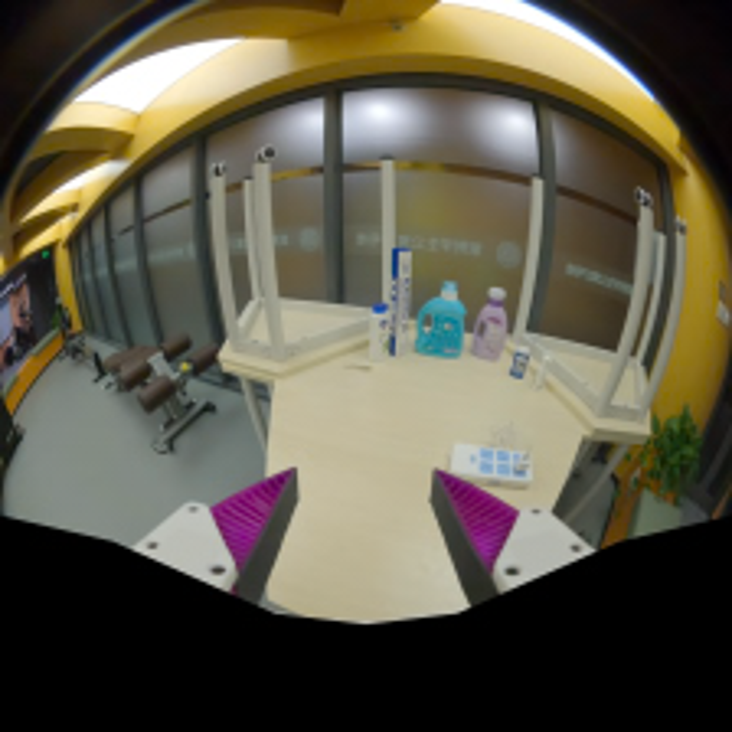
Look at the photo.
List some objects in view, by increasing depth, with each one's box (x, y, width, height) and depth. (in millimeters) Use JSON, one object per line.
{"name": "white blue box", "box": [451, 444, 82, 43], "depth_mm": 589}
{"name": "white bottle", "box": [369, 304, 20, 59], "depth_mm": 948}
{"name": "white blue box", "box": [389, 248, 23, 108], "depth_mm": 962}
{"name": "blue detergent bottle", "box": [415, 281, 52, 78], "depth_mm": 1003}
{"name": "purple detergent bottle", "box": [471, 288, 36, 71], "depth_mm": 1008}
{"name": "brown exercise bench", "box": [121, 343, 98, 111], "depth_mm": 1211}

